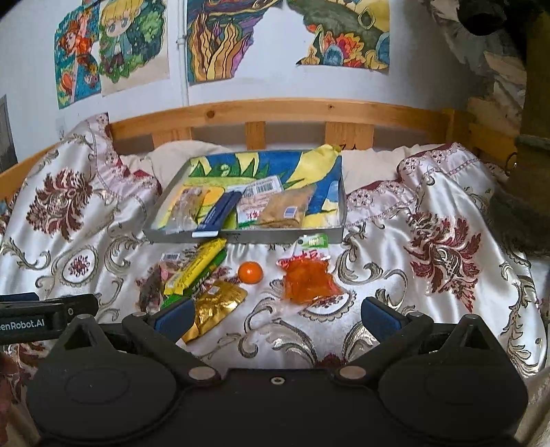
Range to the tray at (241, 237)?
40.1 centimetres.
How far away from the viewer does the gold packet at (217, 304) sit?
30.9 centimetres.
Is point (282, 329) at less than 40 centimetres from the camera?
Yes.
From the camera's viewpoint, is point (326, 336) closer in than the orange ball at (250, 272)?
Yes.
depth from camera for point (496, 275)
24.1 centimetres.
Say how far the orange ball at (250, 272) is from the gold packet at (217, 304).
6.4 centimetres.
